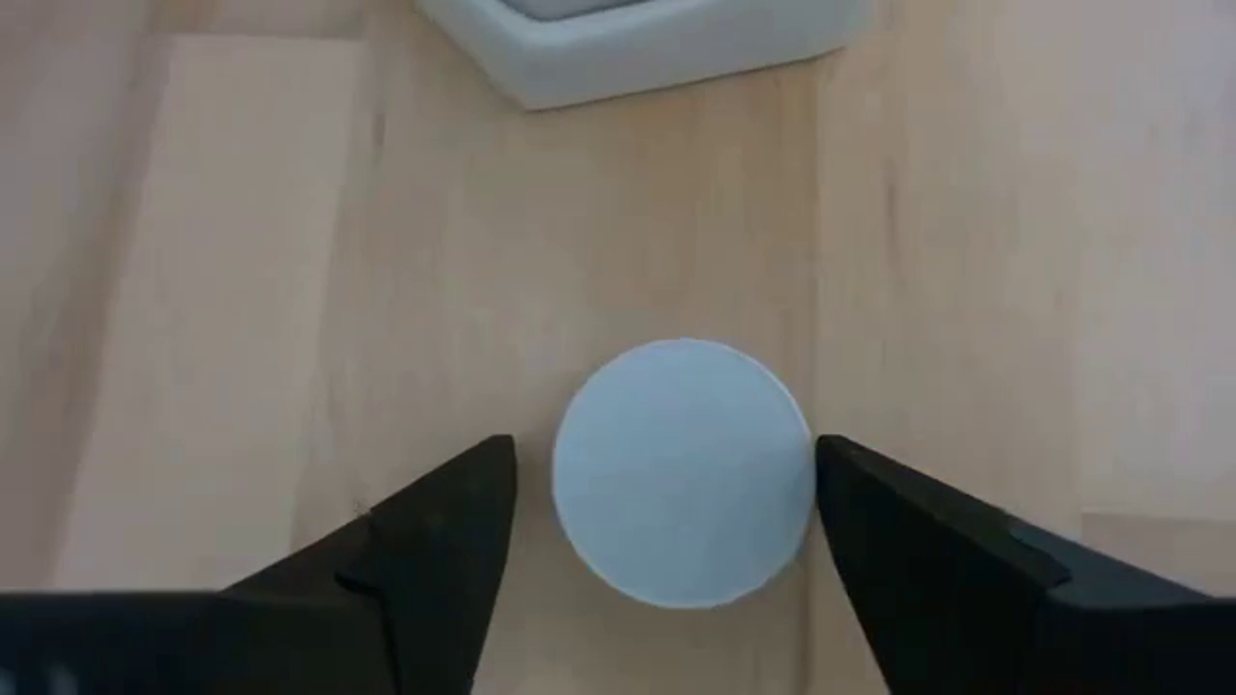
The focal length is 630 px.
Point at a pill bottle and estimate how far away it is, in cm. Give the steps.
Location: (682, 472)
Edge pixels: (682, 338), (682, 609)
Size in pixels = 609 - 338 = 271 px
Real size ≈ 4.6 cm
Depth = focal length * real size / size in pixels = 630 * 4.6 / 271 = 10.7 cm
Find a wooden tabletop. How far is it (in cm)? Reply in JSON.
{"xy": [234, 290], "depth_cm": 12.0}
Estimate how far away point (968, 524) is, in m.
0.072
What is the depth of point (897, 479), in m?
0.086
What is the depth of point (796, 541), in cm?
10.7
